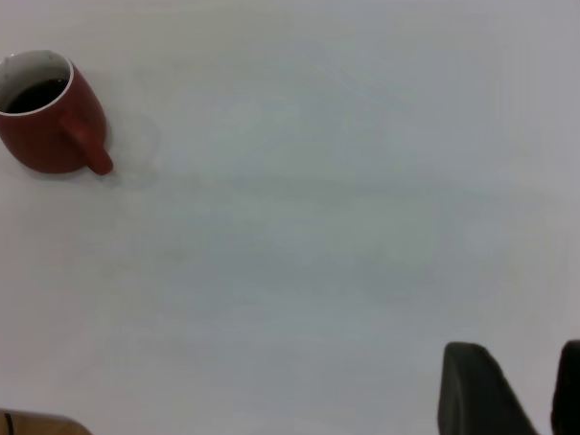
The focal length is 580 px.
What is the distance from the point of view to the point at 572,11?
0.679m

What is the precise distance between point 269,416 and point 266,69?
362 mm

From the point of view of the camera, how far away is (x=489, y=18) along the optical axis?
672 millimetres

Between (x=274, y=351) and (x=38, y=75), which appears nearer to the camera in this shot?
(x=274, y=351)

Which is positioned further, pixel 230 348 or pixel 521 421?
pixel 230 348

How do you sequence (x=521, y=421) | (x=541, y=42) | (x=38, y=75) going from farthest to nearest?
(x=541, y=42) → (x=38, y=75) → (x=521, y=421)

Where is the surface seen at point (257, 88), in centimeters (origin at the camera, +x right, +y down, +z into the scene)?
(-3.4, -13.7, 61.9)

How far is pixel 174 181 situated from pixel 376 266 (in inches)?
8.21

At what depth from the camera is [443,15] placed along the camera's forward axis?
2.213 ft

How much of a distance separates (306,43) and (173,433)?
1.400ft

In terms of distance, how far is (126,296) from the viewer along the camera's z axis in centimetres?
50.3

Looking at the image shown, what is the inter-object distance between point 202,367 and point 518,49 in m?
0.477

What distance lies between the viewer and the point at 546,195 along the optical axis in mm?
555

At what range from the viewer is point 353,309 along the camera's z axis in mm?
497

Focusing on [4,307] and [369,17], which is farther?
[369,17]

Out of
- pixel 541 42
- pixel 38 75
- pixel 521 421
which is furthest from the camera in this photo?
pixel 541 42

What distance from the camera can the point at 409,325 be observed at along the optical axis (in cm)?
49.0

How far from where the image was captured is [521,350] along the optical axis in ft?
1.577

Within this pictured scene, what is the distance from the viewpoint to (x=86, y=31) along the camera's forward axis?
0.659 metres

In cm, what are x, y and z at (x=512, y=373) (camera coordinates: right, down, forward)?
(17.8, 12.5, 47.1)

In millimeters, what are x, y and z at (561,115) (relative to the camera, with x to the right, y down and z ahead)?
(277, -104, 603)

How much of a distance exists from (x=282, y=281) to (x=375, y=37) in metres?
0.313
